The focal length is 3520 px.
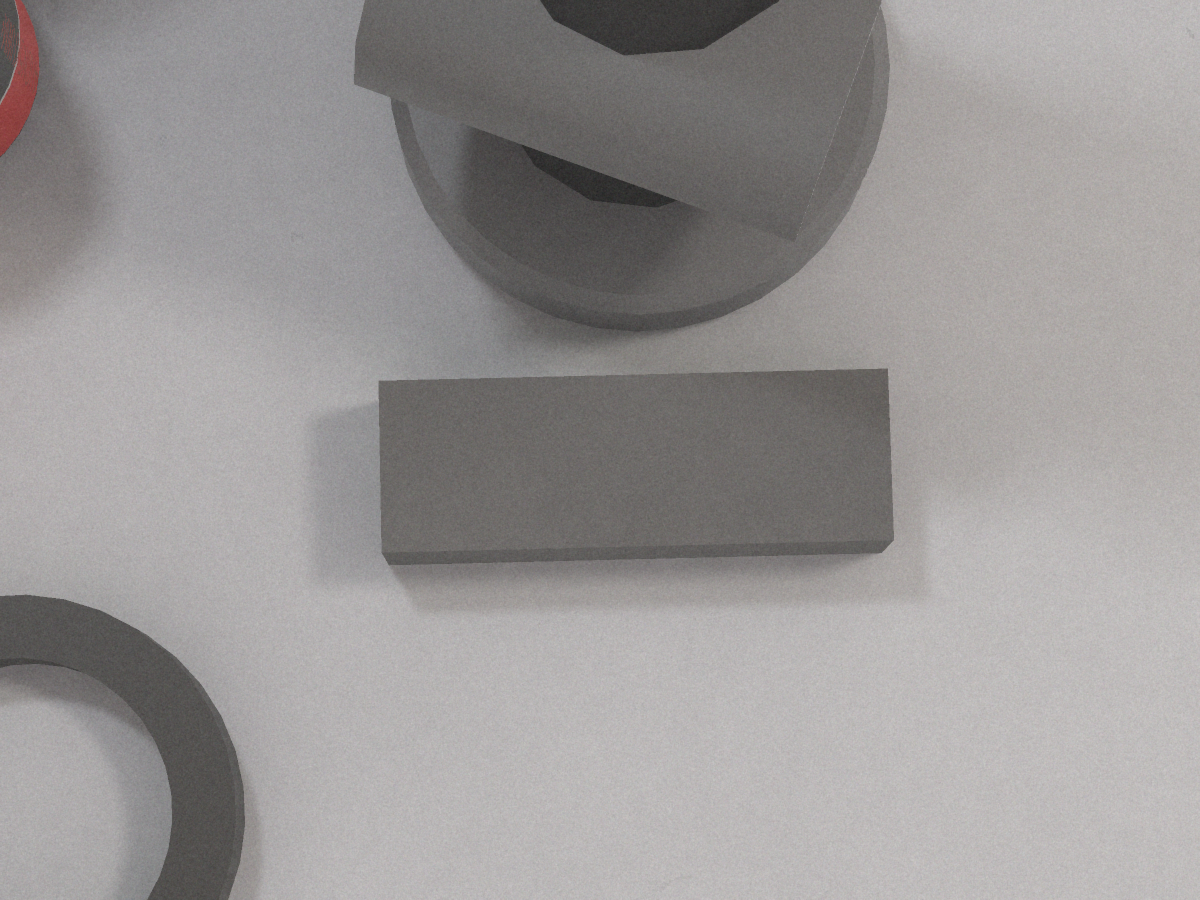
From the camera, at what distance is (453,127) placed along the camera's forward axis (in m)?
0.858

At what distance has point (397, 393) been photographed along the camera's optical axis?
0.851 m

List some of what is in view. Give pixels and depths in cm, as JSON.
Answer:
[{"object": "block", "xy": [635, 466], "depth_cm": 84.9}]

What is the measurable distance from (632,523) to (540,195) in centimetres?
8.3

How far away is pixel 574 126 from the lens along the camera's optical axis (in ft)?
2.441

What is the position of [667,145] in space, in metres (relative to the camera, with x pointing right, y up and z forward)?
(0.014, 0.064, 0.739)

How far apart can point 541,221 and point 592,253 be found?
0.048ft

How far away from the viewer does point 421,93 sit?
756mm

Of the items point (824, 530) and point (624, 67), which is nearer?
point (624, 67)

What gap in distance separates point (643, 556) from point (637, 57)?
0.598ft

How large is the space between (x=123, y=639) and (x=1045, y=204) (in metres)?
0.256

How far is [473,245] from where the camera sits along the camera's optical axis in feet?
2.813

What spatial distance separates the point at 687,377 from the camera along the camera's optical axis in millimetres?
852

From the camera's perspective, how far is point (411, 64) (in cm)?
74.4

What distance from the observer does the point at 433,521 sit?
0.847 m

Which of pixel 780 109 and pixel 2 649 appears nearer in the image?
pixel 780 109

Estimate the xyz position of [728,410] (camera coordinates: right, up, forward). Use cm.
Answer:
(3.1, 1.0, 85.1)

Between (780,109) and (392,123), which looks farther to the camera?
(392,123)
